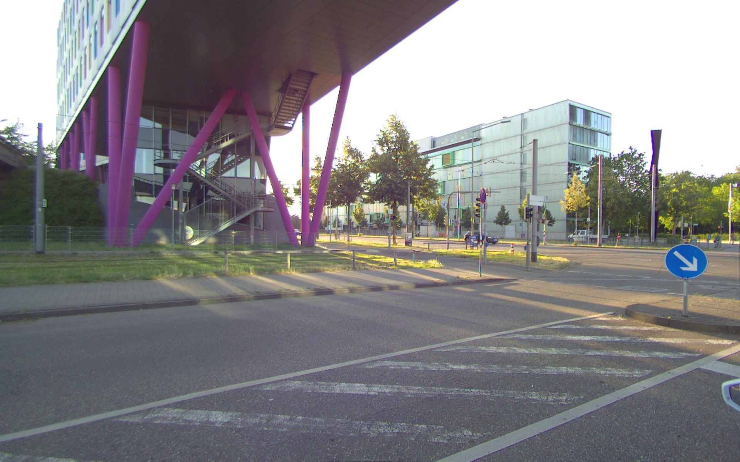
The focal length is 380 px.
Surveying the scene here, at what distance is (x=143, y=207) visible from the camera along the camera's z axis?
32583mm

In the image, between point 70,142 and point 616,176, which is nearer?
point 70,142

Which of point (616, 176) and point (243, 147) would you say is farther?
point (616, 176)

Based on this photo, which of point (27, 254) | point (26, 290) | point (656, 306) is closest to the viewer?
point (656, 306)

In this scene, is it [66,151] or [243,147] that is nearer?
[243,147]

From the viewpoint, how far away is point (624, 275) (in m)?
14.7

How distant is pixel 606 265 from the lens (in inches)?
723

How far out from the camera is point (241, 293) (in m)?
9.05

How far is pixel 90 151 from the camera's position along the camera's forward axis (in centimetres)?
3264

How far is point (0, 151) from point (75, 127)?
12.8 metres

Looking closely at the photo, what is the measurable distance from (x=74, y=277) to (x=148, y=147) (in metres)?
29.0

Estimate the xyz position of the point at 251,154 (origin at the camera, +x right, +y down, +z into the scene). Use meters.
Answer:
(-10.41, -6.54, 32.61)

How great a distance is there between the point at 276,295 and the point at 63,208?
28577 millimetres

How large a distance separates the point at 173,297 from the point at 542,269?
14921 mm

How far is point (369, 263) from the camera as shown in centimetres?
1634

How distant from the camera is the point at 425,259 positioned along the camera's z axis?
19.3m

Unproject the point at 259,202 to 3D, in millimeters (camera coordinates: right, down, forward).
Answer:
(-10856, -2908, 36349)

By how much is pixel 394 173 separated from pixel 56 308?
32.8 metres

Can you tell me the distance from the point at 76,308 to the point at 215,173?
97.2ft

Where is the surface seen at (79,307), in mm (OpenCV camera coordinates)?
(-5664, 1377, 7338)

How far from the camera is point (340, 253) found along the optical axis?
22.6 m

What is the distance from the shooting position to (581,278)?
13.5 metres

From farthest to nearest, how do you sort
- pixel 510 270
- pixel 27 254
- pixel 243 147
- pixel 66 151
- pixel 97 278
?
1. pixel 66 151
2. pixel 243 147
3. pixel 27 254
4. pixel 510 270
5. pixel 97 278
